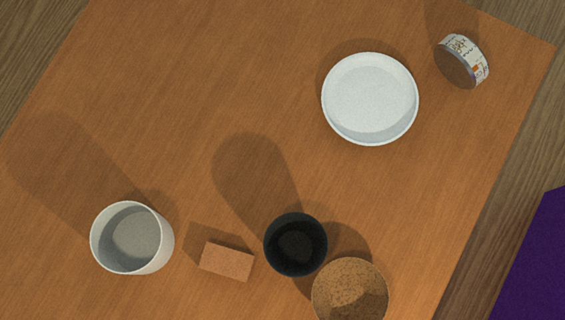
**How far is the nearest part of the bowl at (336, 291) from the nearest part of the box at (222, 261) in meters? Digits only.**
0.092

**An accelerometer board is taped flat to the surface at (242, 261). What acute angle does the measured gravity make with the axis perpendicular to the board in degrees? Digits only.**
0

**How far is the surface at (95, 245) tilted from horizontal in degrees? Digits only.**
90

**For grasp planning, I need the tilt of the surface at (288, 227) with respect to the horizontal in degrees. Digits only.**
75

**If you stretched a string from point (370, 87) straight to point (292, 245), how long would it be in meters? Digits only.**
0.272

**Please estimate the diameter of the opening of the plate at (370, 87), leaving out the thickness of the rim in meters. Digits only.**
0.141

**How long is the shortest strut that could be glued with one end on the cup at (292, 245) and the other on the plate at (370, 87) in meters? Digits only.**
0.144

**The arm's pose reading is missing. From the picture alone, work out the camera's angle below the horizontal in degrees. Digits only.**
78

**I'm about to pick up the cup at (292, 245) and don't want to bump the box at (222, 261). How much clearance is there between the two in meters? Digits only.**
0.023

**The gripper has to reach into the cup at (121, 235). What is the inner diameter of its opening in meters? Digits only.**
0.092

